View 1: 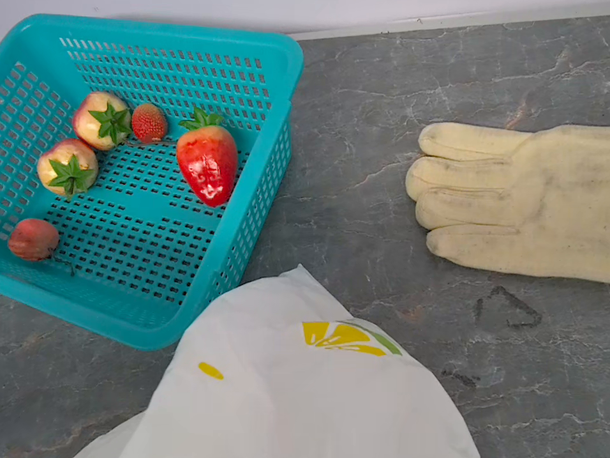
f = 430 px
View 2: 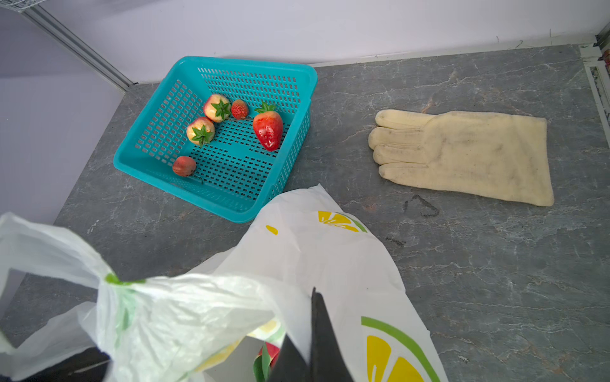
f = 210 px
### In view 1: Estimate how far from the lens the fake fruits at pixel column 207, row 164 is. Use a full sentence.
The fake fruits at pixel column 207, row 164 lies at roughly 412 mm from the camera.

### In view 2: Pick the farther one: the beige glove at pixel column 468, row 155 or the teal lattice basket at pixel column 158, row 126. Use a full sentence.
As for the beige glove at pixel column 468, row 155 and the teal lattice basket at pixel column 158, row 126, the farther away is the teal lattice basket.

